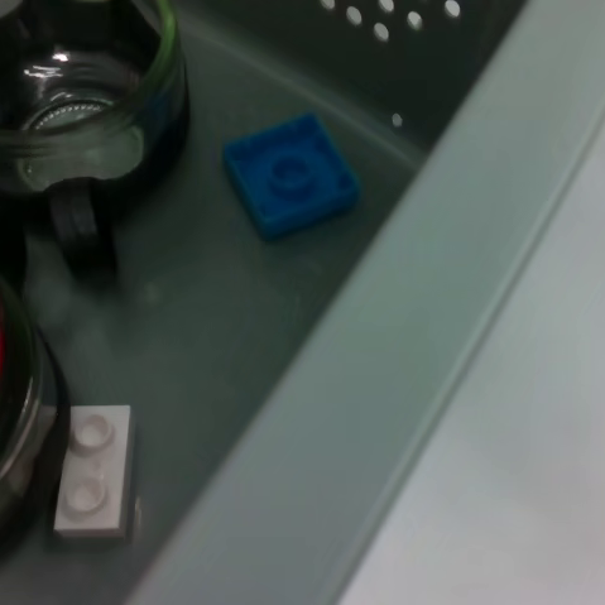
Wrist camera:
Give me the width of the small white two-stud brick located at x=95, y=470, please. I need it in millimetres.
17 mm
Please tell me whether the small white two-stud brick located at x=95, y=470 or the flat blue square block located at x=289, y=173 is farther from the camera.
the flat blue square block
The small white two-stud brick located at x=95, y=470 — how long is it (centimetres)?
3.3 cm
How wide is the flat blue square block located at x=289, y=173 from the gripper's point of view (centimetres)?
3.4 cm
